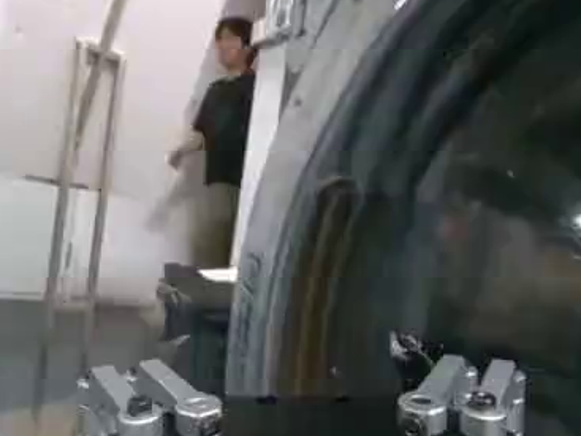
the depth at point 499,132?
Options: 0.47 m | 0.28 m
0.28 m
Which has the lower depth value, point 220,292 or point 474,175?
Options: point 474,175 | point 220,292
point 474,175
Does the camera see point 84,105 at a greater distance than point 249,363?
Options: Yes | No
Yes
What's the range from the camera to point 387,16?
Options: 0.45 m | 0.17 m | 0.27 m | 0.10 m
0.27 m
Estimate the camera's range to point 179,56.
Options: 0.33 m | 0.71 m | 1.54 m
1.54 m
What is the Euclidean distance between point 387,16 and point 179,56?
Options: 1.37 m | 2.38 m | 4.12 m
1.37 m
